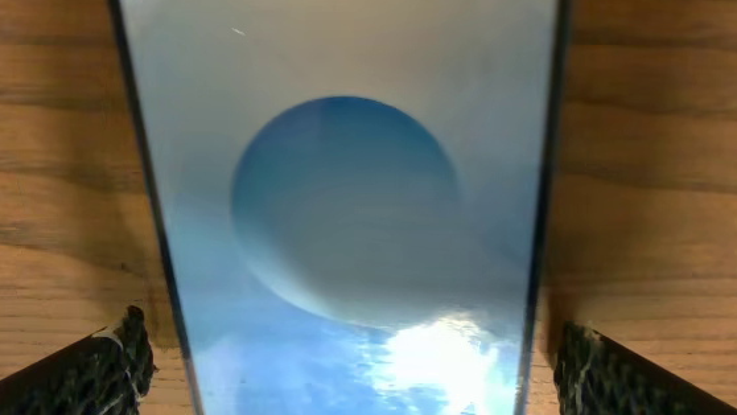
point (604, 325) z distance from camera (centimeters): 10
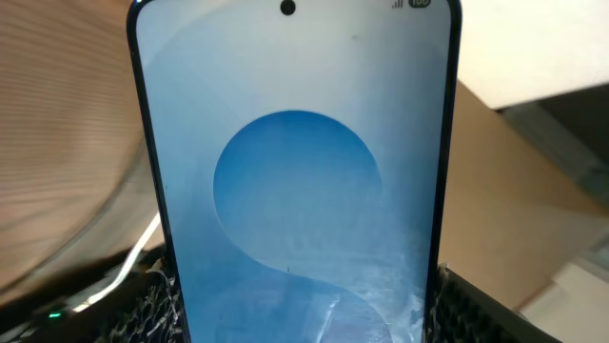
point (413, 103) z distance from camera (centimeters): 7
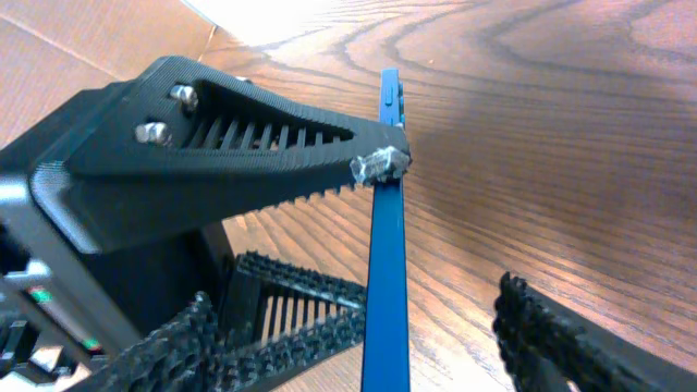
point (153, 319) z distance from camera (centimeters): 10
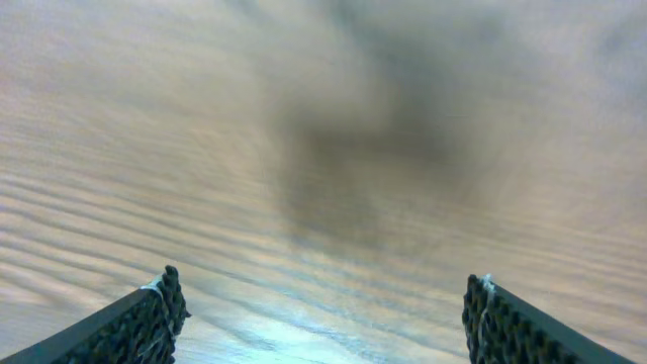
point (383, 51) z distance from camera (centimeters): 24
